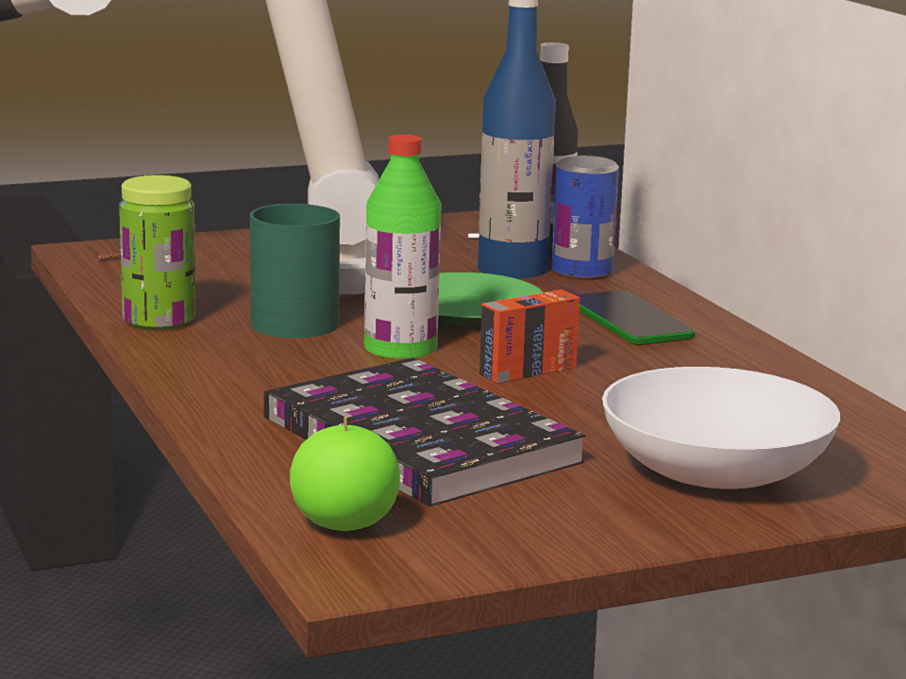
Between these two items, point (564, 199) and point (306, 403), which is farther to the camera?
point (564, 199)

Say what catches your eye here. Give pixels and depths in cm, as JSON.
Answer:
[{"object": "can", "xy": [584, 217], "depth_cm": 199.6}, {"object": "bowl", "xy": [719, 422], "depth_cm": 158.3}]

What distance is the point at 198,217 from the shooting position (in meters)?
5.798

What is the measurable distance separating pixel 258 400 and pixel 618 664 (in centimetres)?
102.0

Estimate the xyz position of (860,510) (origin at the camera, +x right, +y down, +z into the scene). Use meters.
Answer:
(0.312, 0.131, 1.454)

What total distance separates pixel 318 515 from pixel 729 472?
0.314m

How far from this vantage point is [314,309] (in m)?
1.807

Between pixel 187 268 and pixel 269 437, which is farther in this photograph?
pixel 187 268

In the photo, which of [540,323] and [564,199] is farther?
[564,199]

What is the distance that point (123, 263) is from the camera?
1.810m

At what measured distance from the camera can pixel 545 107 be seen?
197.2cm

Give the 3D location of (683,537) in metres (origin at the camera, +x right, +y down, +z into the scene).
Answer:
(0.170, 0.145, 1.398)

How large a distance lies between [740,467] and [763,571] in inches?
3.29

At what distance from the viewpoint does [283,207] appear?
1.851 metres

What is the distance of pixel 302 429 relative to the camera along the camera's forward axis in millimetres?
1562

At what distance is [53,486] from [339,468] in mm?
2136

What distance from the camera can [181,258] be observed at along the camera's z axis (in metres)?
1.802

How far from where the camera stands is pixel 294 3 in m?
1.858
